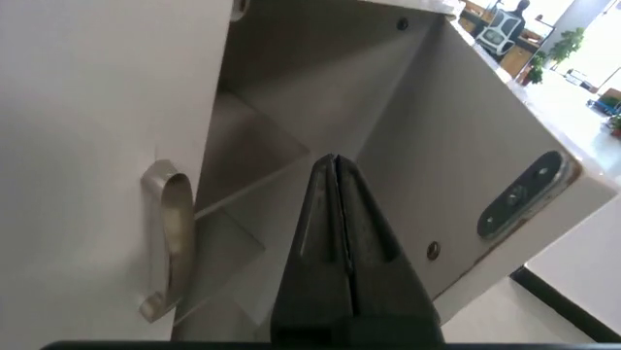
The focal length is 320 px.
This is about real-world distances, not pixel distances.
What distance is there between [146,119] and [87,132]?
16 millimetres

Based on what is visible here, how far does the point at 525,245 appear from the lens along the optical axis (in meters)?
0.101

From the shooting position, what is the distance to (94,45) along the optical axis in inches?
2.89

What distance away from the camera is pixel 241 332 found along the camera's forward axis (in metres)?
0.544

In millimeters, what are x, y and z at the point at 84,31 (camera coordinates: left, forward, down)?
(50, 70, -33)

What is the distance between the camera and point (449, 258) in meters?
0.128

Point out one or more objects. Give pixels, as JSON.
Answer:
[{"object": "pale shelf", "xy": [252, 146]}]

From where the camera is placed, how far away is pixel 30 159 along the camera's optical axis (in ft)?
0.257

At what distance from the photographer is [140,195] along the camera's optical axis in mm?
110

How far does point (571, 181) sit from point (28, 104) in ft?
0.451

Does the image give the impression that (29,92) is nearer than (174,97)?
Yes

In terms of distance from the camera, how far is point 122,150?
9.5 centimetres

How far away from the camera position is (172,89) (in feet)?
0.312

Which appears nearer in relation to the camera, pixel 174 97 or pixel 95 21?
pixel 95 21

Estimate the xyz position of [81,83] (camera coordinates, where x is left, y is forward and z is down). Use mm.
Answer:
(55, 76, -23)

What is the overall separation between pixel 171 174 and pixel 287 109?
0.341 meters

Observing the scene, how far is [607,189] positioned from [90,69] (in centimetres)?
13.7
